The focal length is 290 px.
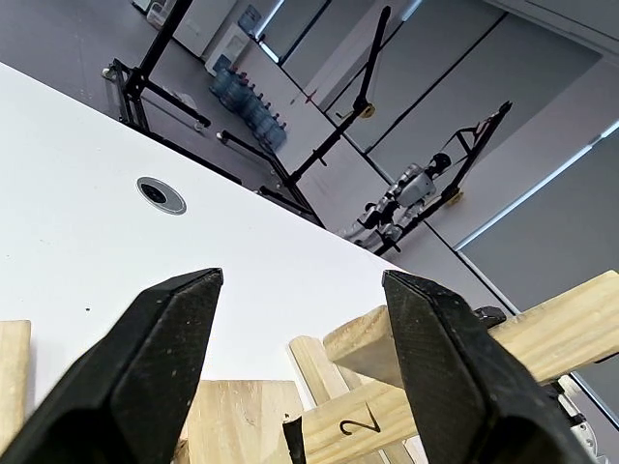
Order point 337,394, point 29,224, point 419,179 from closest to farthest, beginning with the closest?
1. point 29,224
2. point 337,394
3. point 419,179

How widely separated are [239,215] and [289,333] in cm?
21.5

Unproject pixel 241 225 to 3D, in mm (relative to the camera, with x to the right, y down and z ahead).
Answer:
(-104, -41, 445)

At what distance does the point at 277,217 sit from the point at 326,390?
0.361 m

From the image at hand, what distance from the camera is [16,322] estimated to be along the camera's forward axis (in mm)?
146

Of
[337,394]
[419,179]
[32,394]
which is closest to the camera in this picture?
[32,394]

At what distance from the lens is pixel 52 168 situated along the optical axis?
25.9cm

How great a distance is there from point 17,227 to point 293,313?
0.903ft

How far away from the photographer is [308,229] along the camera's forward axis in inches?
26.27

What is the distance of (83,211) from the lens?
0.253 meters

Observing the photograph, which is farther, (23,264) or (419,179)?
(419,179)

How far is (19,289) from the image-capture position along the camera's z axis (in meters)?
0.178

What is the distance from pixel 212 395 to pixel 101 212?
195 millimetres

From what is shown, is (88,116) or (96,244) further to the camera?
(88,116)

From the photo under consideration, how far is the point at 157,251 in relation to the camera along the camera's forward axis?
11.19 inches

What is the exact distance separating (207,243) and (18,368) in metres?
0.228

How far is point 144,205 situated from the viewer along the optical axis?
0.317 metres

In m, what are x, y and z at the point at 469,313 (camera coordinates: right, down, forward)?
(0.036, 0.013, 0.065)

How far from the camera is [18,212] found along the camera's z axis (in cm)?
21.0

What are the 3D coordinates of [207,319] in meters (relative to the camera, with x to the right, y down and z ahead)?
(-0.032, 0.021, 0.092)

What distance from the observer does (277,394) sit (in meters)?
0.230

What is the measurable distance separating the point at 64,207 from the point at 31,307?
10.2 cm

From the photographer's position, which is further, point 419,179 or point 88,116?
point 419,179
